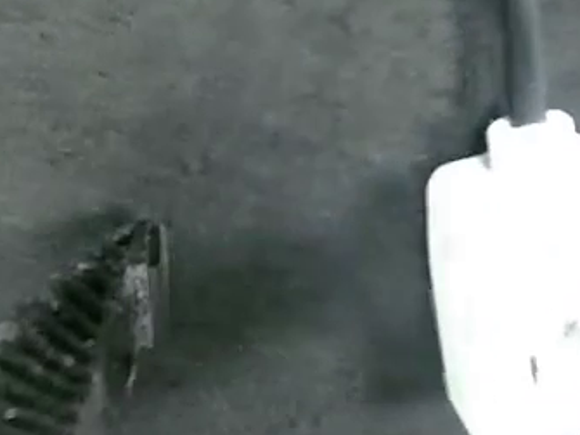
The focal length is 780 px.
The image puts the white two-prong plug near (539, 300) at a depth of 0.122 m.
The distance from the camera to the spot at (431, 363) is 0.152 m.
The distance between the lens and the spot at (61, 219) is 0.122 m.
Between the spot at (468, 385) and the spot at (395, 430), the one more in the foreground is the spot at (468, 385).
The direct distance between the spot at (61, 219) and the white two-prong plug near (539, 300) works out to 0.074 m.
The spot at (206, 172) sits 0.123 m from the camera.
